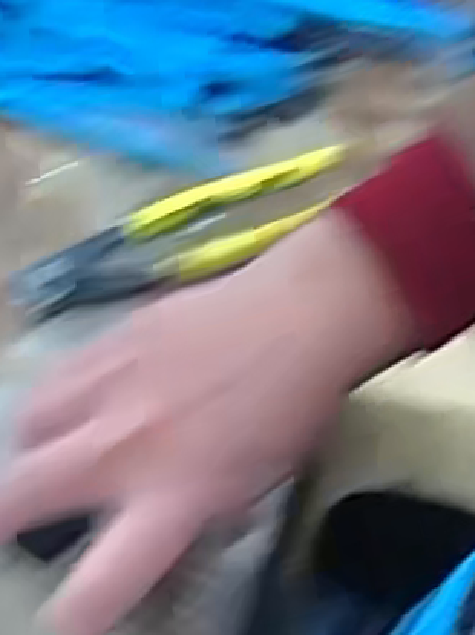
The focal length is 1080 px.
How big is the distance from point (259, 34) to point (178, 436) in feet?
0.93

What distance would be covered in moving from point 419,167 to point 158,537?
145mm

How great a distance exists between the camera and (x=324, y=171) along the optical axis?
0.52m

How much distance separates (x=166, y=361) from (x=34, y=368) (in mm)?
122

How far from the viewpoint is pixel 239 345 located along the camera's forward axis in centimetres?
33.5

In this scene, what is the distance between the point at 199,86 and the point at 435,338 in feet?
0.80

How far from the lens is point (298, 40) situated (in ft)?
1.79

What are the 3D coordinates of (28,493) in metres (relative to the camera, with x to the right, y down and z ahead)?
(-0.063, 0.053, 0.331)

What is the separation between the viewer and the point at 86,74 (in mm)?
557

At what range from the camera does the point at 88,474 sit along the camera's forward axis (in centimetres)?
33.2

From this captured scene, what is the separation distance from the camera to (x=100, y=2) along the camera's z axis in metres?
0.55

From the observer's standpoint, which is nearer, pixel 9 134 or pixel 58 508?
pixel 58 508

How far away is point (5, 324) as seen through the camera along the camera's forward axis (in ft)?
1.51

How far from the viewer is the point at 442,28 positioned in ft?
1.86

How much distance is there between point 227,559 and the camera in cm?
37.7

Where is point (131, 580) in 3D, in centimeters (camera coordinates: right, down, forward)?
(-3.1, 7.7, 32.4)

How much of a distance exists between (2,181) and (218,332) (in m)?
0.23

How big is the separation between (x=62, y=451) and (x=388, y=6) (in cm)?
33.1

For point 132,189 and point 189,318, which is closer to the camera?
point 189,318

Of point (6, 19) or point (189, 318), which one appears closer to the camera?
point (189, 318)

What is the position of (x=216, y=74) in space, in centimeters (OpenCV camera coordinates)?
(-1.1, -12.4, 54.8)
